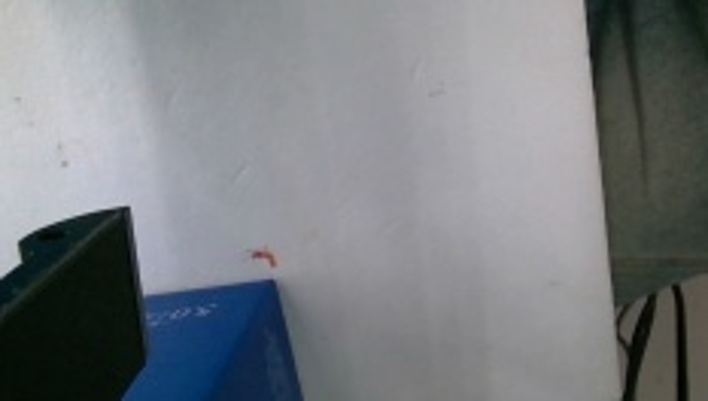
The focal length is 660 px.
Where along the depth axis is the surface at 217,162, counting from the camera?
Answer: 0.279 m.
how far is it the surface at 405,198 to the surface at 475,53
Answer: 0.065 m.
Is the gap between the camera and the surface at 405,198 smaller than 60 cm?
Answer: Yes.
